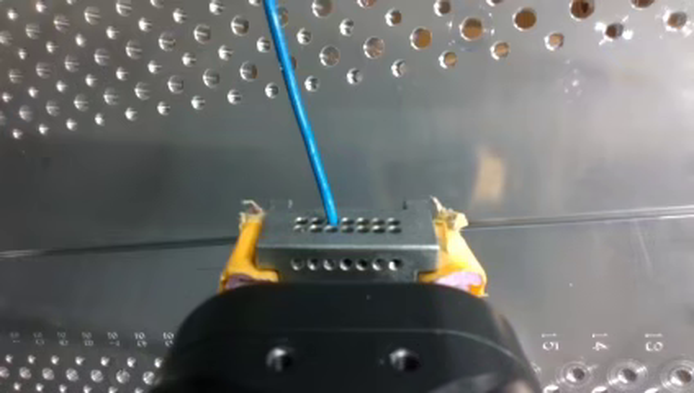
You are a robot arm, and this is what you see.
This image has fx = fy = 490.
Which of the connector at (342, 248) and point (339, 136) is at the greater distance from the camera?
Looks like point (339, 136).
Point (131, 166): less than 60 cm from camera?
yes
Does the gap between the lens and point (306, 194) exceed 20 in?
no
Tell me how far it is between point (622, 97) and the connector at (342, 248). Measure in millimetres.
About 136 mm, straight-line.
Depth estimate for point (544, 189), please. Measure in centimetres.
I'd say 20.1 cm.
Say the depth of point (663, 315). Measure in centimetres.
Estimated at 19.8 cm.
